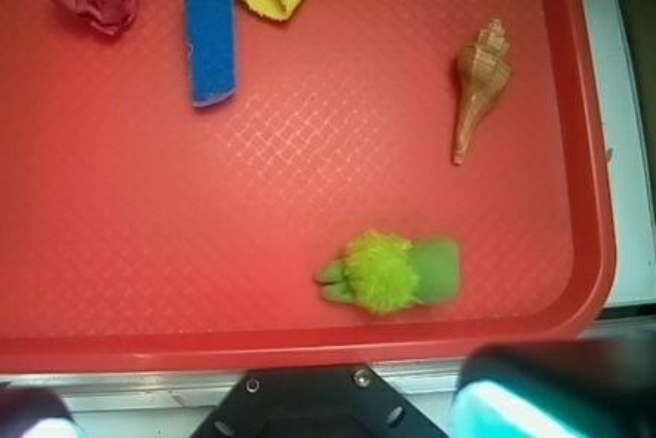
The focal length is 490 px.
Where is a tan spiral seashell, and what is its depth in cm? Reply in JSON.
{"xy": [480, 83], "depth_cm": 27.4}
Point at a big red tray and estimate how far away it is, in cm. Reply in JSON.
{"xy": [120, 288], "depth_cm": 28.0}
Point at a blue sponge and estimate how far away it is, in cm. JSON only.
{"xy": [211, 42], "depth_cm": 27.4}
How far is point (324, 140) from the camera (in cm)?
28.8
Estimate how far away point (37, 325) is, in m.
0.278
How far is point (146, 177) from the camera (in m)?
0.286
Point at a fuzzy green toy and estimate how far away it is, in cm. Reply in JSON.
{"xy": [392, 272], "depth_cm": 25.3}
